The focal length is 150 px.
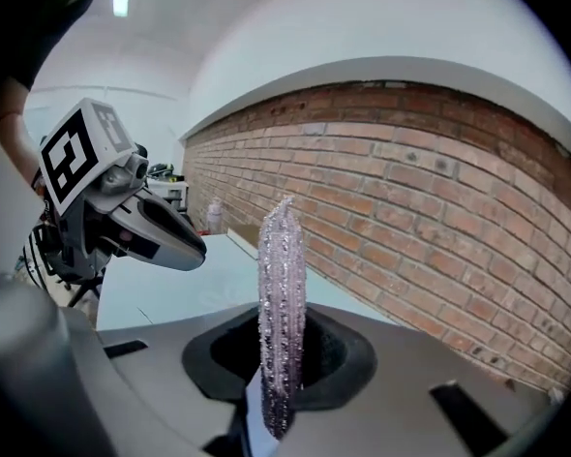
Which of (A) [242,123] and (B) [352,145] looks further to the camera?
(A) [242,123]

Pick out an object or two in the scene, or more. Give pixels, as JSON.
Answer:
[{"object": "glittery scrubber", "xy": [282, 290]}]

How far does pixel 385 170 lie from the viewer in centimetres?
36.3

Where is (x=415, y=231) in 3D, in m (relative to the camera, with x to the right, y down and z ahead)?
(0.348, 0.009, 0.320)

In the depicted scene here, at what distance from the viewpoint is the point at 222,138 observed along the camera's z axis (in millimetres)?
1031

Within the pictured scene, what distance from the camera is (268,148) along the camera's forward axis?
0.672 m

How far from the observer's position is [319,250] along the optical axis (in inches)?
20.16

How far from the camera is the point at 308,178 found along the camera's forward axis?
20.99 inches

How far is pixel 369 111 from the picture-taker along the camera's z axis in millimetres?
366

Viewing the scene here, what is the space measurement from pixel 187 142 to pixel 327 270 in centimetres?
277.4

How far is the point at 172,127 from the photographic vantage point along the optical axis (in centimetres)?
188.9

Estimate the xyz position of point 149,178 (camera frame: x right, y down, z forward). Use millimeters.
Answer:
(-1865, -691, 1525)

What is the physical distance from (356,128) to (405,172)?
0.696 feet

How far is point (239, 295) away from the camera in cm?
32.2

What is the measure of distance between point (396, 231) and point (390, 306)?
8.77 inches

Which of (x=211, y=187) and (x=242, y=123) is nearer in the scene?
(x=242, y=123)

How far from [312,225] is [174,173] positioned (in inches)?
111.85

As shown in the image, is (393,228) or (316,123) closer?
(393,228)
